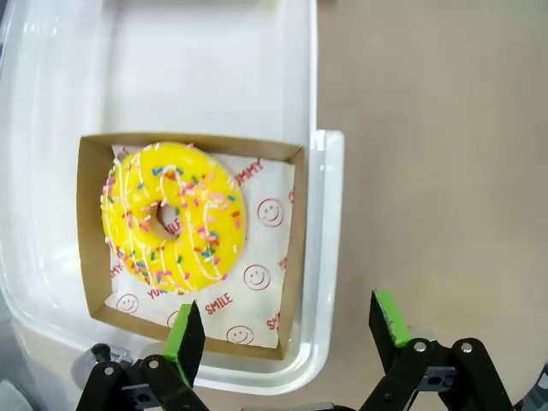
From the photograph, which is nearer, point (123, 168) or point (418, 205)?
point (123, 168)

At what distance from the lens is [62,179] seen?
204 millimetres

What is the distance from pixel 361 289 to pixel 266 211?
0.274 feet

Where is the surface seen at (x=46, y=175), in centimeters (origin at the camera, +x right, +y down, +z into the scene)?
(-18.6, -2.8, 20.5)

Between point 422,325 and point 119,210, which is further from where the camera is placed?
point 422,325

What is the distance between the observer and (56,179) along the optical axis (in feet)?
0.671

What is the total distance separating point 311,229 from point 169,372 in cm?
11.1

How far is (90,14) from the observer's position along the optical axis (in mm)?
181

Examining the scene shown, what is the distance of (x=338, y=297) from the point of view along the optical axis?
20.2 centimetres

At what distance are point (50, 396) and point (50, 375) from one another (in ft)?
0.173

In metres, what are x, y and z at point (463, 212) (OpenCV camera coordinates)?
(0.131, 0.003, 0.185)

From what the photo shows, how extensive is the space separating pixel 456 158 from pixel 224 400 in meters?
0.260

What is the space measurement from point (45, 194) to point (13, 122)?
0.083 metres

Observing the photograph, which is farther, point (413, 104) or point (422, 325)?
point (422, 325)

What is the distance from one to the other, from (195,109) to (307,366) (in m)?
0.184

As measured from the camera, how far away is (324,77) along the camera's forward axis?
0.592 feet

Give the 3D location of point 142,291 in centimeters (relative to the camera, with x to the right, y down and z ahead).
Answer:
(-9.6, 6.1, 20.9)

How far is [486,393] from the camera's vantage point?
0.063m

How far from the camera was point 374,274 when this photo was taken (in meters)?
0.197

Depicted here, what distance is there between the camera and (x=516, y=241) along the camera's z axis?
0.602 feet

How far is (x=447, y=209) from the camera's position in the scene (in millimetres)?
186
